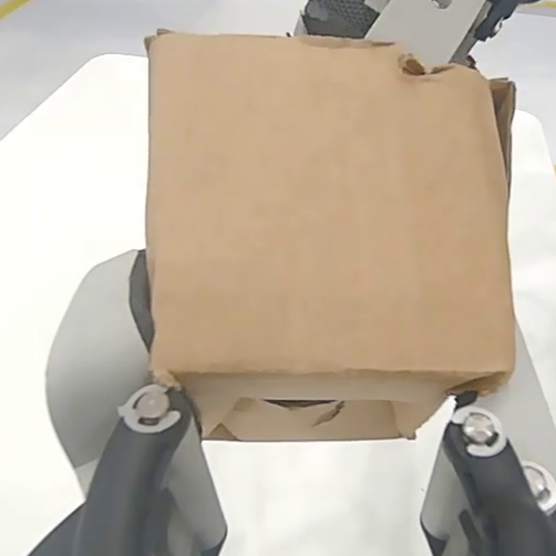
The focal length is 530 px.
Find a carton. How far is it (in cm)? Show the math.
Pixel: (325, 208)
Edge pixels: (146, 237), (507, 237)
Apparent size = 507 - 146 = 361 px
Real size: about 7.1 cm
Distance from the camera = focal length * real size / apparent size = 530 * 7.1 / 361 = 10.4 cm
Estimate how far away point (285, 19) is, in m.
2.40
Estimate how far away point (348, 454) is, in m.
0.34
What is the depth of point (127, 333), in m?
0.10
